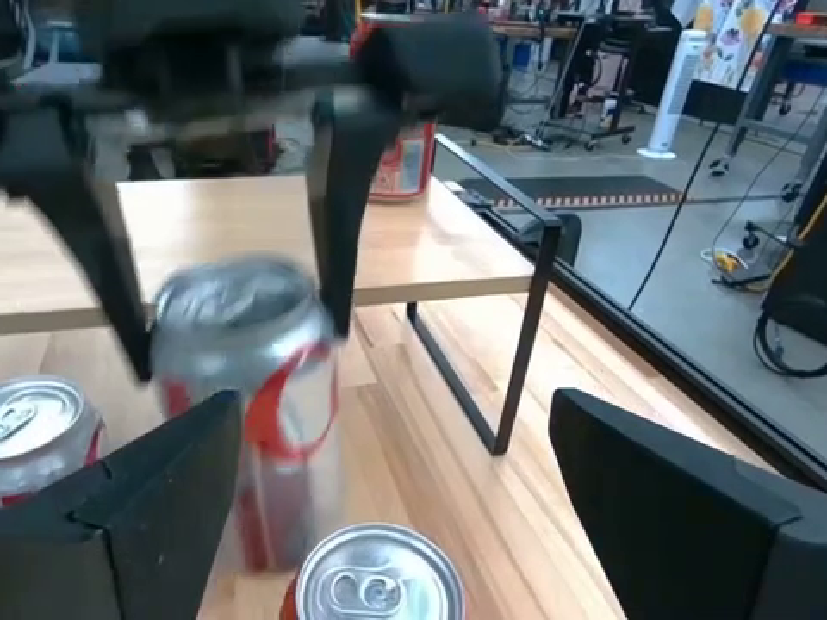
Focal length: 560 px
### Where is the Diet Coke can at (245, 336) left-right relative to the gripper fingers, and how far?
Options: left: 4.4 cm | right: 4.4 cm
left: 4.4 cm

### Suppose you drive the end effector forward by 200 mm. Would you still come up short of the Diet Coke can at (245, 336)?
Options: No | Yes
No

